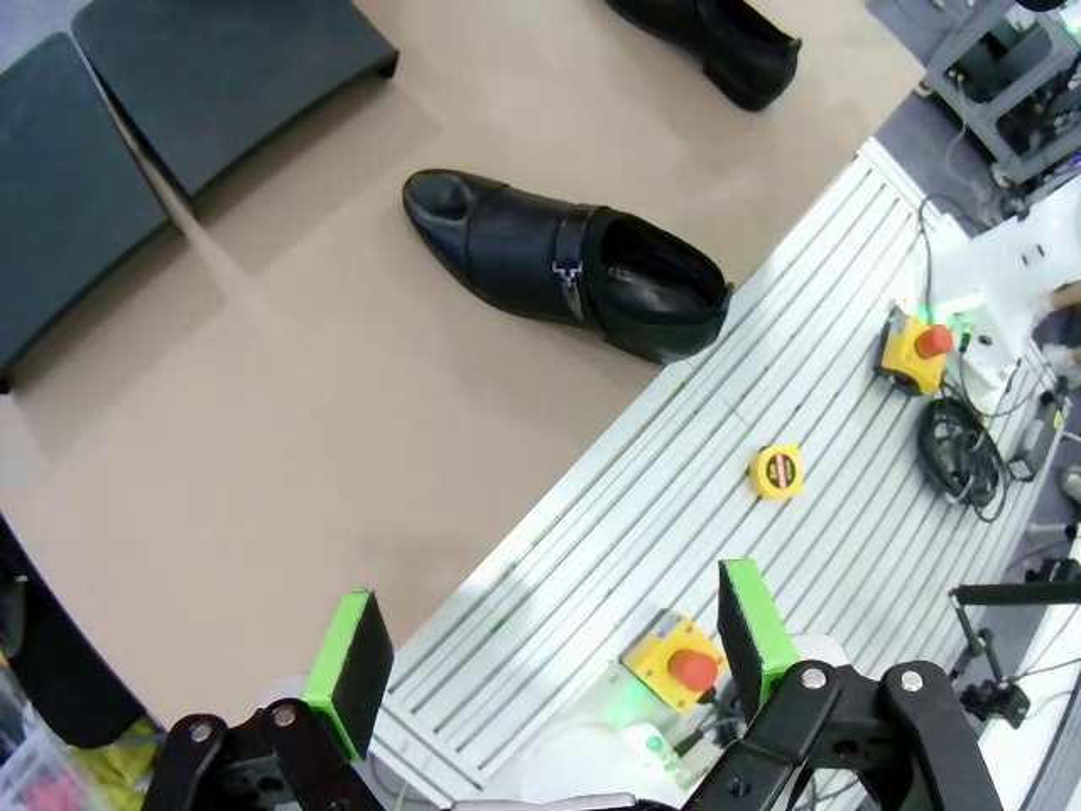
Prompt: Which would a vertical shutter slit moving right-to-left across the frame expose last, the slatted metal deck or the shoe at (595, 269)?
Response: The shoe.

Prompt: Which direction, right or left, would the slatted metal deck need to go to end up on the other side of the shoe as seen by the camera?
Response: Left.

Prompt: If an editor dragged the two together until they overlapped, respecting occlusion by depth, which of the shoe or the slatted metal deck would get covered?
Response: The slatted metal deck.

